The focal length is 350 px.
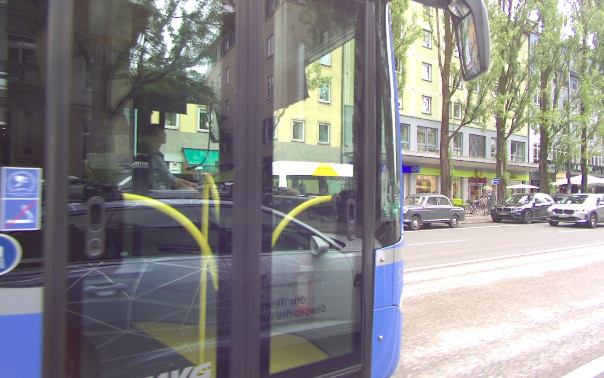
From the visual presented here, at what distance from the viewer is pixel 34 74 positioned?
44.6 inches

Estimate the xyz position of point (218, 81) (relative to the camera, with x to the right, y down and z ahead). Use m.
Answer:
(-0.76, -0.94, 3.16)

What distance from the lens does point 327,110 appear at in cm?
179

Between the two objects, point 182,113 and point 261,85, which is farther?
point 261,85

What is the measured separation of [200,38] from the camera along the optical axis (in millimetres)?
1454

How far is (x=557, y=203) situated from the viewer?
18229 mm

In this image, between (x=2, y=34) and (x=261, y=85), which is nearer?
(x=2, y=34)

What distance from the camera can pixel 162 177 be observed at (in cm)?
132

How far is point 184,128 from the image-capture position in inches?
53.7

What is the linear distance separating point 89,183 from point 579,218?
21.9 meters

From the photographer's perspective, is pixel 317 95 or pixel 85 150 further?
pixel 317 95

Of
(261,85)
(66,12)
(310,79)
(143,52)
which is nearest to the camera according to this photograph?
(66,12)

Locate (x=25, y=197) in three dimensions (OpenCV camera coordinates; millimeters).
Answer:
(-949, 26, 1187)

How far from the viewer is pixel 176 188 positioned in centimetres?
137

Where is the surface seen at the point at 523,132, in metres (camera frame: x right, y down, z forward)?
(25.16, -6.15, 40.72)

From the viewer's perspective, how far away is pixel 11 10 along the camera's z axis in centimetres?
122

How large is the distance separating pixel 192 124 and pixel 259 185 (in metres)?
1.47

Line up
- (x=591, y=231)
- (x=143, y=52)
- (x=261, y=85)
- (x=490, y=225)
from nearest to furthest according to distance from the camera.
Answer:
(x=143, y=52)
(x=261, y=85)
(x=591, y=231)
(x=490, y=225)

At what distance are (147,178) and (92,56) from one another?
447 millimetres

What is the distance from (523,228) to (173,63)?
1660 centimetres

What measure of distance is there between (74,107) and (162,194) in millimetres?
407

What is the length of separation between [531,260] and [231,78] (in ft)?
22.8

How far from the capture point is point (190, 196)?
1.42 meters
